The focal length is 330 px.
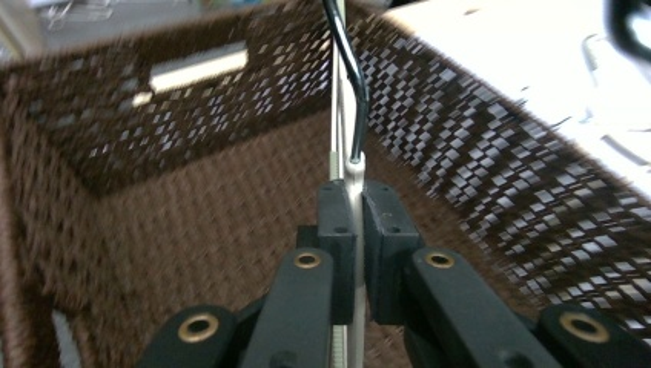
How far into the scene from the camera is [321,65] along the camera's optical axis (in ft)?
1.052

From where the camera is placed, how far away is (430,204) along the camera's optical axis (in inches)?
11.16

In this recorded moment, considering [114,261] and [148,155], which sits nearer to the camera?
[114,261]

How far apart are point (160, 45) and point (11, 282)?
16.7cm

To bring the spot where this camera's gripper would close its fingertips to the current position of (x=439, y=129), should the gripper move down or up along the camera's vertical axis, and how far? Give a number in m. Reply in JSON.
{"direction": "up", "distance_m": 0.048}

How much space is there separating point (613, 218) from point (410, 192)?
14.1 cm

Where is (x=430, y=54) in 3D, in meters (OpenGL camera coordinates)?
(0.071, 0.088, -0.224)

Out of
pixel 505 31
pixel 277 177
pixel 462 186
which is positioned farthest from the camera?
pixel 505 31

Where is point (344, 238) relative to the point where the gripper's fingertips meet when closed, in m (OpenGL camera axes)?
(-0.005, -0.005, 0.036)

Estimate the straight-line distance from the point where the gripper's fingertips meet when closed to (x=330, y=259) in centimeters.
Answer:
4.4

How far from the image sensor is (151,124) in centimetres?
25.8

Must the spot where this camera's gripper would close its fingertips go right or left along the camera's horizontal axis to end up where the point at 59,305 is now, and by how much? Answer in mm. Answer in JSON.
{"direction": "left", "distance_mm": 127}

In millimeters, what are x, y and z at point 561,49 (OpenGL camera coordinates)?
(334, 191, -468)

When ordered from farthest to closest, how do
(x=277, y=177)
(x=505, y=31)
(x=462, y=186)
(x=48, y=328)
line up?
(x=505, y=31)
(x=277, y=177)
(x=462, y=186)
(x=48, y=328)

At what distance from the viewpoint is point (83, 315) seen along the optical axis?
0.163 meters

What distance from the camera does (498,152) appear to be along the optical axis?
214 millimetres

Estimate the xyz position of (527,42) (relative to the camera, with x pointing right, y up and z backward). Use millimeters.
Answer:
(292, 206, -478)

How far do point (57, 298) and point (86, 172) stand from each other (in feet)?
0.433

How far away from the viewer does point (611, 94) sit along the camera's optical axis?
1.344 feet

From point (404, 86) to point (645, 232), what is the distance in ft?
0.552

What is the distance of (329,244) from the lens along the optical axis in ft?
0.256

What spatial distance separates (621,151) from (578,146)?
24.9cm

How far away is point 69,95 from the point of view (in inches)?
8.41

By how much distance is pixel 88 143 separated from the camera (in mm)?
238

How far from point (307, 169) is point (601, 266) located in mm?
219

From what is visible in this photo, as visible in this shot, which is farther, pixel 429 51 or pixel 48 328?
pixel 429 51

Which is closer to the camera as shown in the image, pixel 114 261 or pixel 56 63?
pixel 56 63
